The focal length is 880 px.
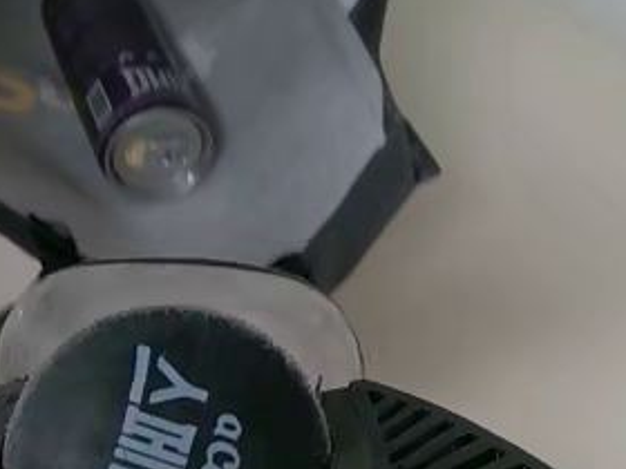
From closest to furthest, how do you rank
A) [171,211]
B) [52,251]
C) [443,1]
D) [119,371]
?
[119,371] → [52,251] → [171,211] → [443,1]

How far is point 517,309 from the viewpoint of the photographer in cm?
46.9

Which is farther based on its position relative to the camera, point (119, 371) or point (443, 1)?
point (443, 1)

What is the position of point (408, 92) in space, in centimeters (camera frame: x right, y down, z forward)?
(5.5, -8.3, 54.7)

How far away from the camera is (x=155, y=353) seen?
0.097m

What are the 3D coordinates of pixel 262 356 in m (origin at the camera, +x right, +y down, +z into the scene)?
(-0.006, 0.014, 0.099)

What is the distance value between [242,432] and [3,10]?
0.478 metres

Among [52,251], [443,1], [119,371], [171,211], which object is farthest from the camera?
[443,1]

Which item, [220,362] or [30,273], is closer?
[220,362]

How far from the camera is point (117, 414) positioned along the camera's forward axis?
0.095m

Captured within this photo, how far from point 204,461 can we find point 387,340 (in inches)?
14.39

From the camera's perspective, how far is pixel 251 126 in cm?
45.8

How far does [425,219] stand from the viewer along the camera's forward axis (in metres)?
0.497

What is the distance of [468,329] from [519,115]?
0.486 feet

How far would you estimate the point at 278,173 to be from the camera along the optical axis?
1.406 ft

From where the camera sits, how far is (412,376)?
444mm

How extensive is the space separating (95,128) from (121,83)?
2.5 cm

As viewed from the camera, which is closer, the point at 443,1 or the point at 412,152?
the point at 412,152

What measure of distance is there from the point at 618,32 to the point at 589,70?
34 mm

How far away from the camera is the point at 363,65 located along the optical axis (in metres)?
0.355

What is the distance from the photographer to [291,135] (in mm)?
429

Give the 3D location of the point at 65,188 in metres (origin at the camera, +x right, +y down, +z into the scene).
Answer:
(-0.122, -0.022, 0.430)

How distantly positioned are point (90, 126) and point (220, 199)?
0.241 ft
